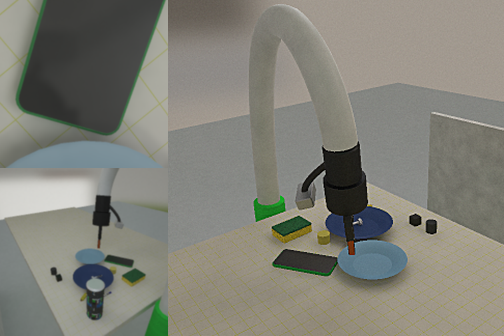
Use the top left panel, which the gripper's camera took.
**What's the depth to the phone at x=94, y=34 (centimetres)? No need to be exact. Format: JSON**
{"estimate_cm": 17}

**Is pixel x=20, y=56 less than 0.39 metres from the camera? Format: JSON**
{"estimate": true}

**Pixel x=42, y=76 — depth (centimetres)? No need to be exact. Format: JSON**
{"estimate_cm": 16}

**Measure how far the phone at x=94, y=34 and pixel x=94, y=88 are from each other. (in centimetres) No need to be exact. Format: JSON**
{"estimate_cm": 3}

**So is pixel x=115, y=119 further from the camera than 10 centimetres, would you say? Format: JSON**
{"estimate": true}

